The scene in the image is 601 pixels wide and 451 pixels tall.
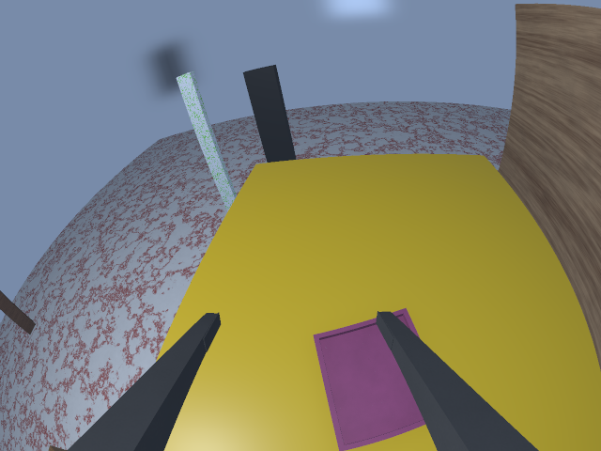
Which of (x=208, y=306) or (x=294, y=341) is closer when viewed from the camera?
(x=294, y=341)

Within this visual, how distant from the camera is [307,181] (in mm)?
664

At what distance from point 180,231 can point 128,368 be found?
1.228m

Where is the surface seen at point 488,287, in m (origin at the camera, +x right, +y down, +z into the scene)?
(0.322, 0.107, 0.325)

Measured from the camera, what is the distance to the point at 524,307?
274 mm

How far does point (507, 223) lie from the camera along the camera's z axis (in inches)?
16.31

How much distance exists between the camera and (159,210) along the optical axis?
233.3 centimetres

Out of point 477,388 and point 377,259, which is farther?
point 377,259

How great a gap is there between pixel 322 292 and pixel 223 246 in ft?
0.833

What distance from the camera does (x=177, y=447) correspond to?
21.7cm

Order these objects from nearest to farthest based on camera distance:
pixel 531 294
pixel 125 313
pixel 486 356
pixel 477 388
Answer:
pixel 477 388 < pixel 486 356 < pixel 531 294 < pixel 125 313

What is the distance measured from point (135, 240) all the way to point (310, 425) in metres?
2.406

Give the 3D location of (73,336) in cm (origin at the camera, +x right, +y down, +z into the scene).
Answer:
(-181.8, 89.2, 122.1)

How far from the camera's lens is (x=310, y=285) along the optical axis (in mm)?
412

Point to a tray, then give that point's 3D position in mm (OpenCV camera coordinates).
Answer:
(365,384), at (86, 209, 268)

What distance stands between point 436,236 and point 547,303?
268mm

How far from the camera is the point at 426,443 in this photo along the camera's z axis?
0.188 m

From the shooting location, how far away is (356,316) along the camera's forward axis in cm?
35.2
